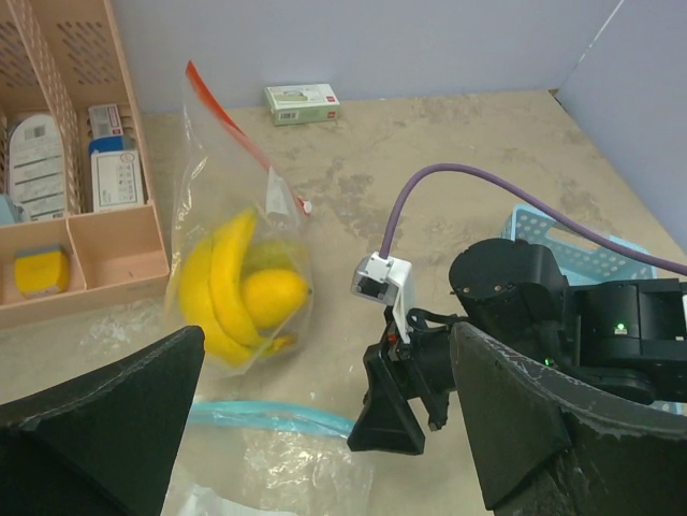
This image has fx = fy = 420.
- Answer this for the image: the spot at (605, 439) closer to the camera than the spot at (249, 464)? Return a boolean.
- True
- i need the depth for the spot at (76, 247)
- Along the camera's viewing axis, the spot at (76, 247) is 0.425 m out.
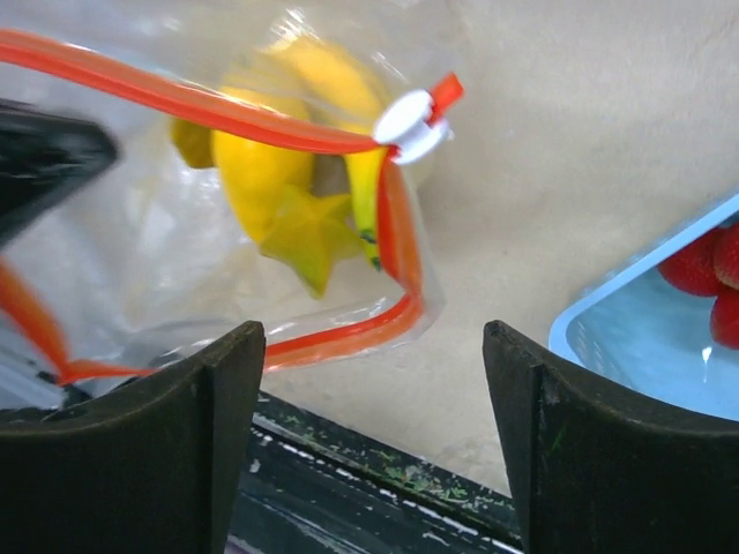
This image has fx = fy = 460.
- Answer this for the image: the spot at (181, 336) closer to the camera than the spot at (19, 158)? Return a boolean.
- False
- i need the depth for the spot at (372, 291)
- Along the camera's viewing axis, the spot at (372, 291) is 0.333 m out.
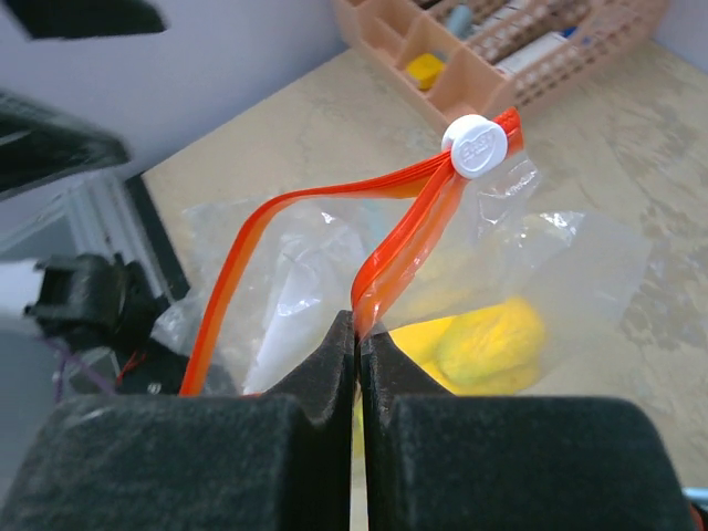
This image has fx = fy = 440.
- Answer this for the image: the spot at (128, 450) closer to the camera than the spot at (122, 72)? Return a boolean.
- True
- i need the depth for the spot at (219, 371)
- Along the camera's viewing axis, the spot at (219, 371) is 0.507 m out.
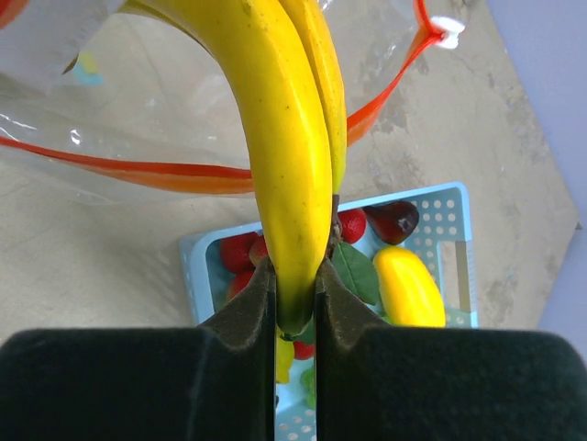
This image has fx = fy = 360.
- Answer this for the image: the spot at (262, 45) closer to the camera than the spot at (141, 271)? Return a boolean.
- True
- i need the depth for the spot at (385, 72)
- Along the camera's viewing axis, the spot at (385, 72) is 0.420 m out.
